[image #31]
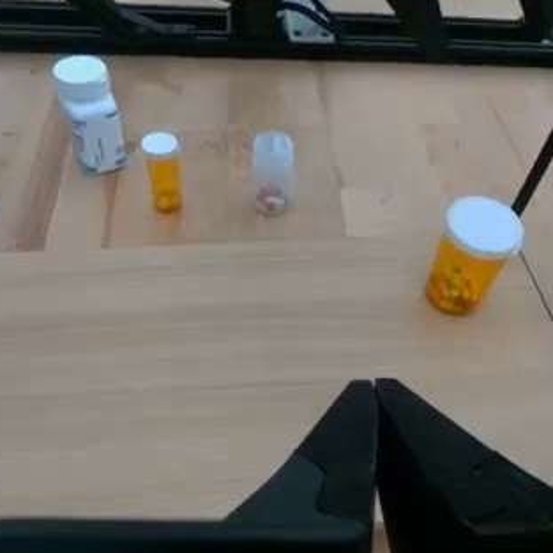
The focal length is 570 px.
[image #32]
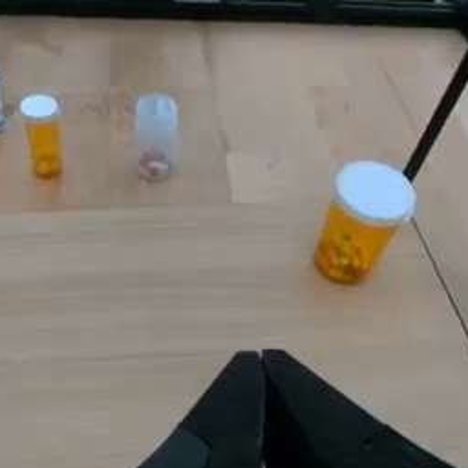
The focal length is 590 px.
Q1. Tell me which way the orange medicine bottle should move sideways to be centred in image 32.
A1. Left

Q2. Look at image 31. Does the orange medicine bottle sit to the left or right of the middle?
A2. Right

